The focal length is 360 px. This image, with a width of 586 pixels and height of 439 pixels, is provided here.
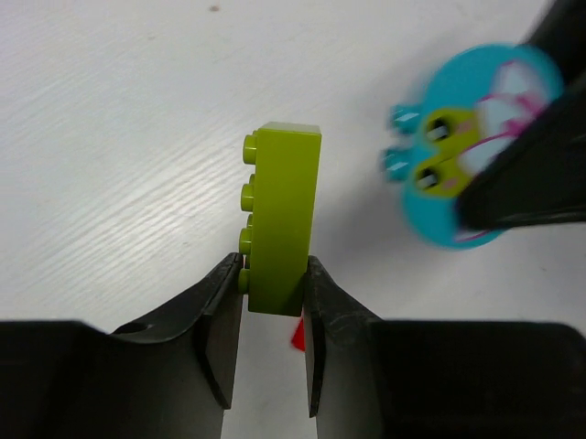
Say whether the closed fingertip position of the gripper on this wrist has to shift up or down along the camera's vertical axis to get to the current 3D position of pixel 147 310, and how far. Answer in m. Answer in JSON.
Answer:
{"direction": "down", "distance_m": 0.046}

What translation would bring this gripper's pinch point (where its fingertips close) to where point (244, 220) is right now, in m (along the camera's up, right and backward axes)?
(0.018, -0.026, -0.127)

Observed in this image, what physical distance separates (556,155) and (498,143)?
15mm

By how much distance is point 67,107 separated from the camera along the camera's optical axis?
256mm

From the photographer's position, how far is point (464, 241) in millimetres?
117

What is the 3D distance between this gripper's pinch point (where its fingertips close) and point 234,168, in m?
0.145

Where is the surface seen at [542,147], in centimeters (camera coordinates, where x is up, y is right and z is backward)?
(2.1, 7.0, -9.7)

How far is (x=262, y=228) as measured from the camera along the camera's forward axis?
0.117 metres

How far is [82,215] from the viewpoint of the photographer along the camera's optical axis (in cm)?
25.3

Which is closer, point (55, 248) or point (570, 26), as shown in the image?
point (570, 26)

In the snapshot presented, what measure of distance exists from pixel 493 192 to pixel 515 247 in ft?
0.885

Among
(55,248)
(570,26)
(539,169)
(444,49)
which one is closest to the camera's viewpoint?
(539,169)

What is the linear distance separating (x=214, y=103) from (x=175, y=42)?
0.183 ft

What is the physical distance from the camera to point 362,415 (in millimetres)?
43

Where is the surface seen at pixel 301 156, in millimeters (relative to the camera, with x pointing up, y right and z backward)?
(20, 5, -109)

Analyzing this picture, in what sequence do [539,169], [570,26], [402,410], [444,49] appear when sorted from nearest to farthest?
[402,410], [539,169], [570,26], [444,49]

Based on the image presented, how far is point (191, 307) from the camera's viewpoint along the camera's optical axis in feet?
0.292

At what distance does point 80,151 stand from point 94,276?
9.0 centimetres

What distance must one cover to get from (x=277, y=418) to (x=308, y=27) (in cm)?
31.4

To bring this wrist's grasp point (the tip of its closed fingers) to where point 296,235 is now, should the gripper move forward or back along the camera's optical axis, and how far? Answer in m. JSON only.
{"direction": "back", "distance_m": 0.032}

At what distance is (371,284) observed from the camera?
0.964ft

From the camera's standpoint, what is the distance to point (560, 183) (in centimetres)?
10.0

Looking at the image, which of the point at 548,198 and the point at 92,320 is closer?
the point at 548,198

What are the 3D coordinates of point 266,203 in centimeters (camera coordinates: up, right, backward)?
(0.6, -0.6, -11.5)

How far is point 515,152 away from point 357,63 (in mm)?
236

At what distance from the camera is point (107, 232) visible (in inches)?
10.05

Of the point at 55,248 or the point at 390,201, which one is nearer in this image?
the point at 55,248
